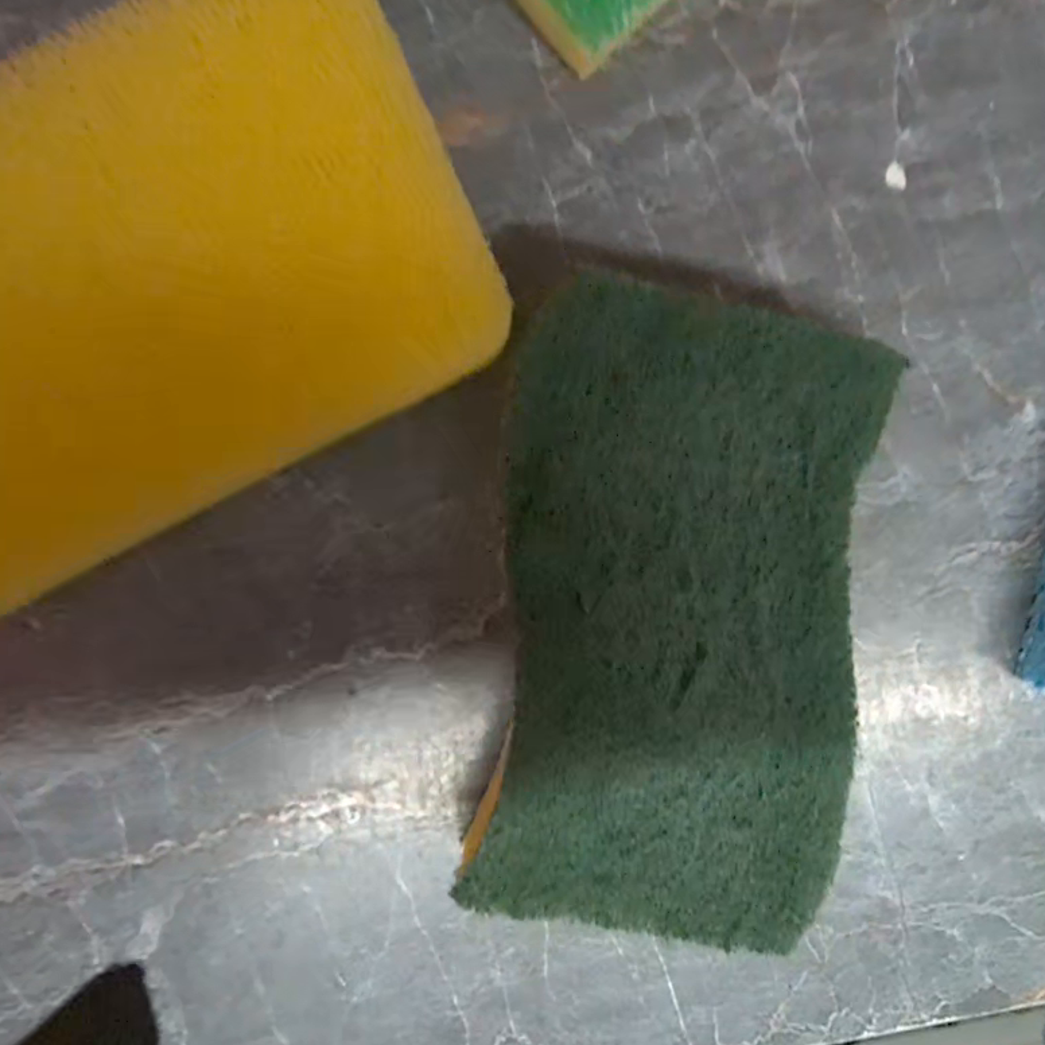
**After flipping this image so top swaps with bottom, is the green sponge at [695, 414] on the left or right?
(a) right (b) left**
(a) right

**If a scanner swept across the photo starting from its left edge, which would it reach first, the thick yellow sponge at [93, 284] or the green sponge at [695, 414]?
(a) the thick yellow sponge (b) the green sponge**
(a) the thick yellow sponge

